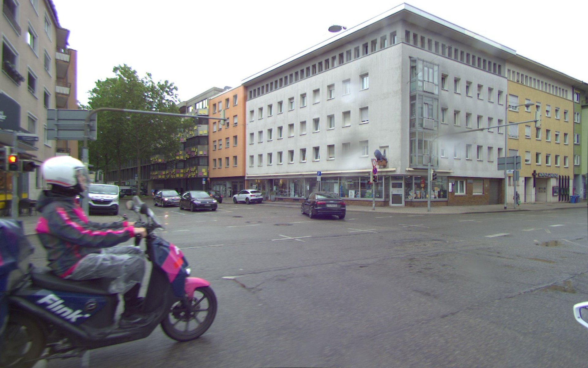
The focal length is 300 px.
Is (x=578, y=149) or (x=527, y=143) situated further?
(x=578, y=149)

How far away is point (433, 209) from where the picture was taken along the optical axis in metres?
22.3

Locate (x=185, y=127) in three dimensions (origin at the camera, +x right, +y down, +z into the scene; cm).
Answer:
(-1985, -1006, 5387)

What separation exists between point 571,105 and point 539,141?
35.1 feet

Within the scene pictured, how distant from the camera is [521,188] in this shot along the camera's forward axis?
36519 mm

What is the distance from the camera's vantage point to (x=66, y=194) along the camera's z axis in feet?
8.68

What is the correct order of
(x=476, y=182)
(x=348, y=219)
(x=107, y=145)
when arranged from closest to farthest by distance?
(x=348, y=219) → (x=476, y=182) → (x=107, y=145)

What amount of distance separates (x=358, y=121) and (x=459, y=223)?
17.0m

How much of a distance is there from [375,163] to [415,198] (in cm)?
455

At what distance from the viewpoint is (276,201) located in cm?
3294

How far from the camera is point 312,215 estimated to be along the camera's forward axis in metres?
15.8

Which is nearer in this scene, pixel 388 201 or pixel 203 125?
pixel 388 201

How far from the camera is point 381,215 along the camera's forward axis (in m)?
16.5

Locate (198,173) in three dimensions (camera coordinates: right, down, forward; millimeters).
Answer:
(-16373, -2086, 50499)

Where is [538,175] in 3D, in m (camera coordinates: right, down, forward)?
(31.58, -1.36, 39.22)

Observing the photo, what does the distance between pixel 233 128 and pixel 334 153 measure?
63.1 ft

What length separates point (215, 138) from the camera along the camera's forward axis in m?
47.5

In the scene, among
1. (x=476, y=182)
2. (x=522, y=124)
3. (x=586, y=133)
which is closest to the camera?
(x=476, y=182)

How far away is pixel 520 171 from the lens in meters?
35.0

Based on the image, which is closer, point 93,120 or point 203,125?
point 93,120

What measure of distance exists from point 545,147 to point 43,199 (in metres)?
49.0

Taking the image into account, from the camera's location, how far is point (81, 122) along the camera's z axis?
14.2 meters

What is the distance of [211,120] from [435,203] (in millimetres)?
35758
